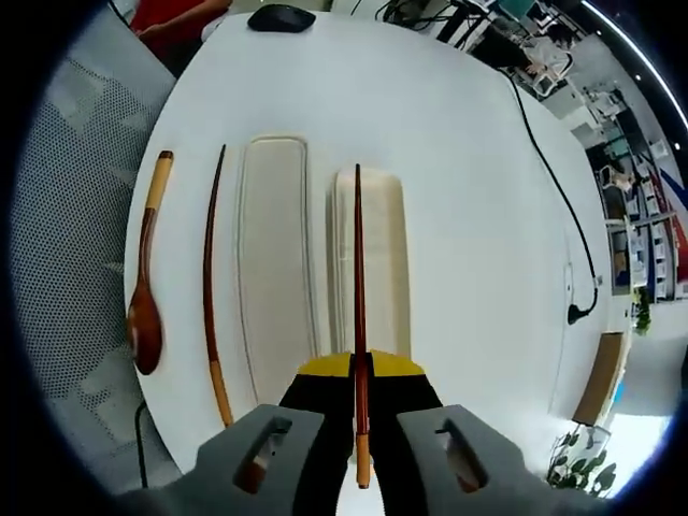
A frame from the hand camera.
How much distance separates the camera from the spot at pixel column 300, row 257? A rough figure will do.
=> Estimated at 16cm.
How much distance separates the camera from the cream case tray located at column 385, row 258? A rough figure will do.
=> Estimated at 17cm.
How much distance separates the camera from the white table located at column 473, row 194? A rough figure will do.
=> Estimated at 22cm.
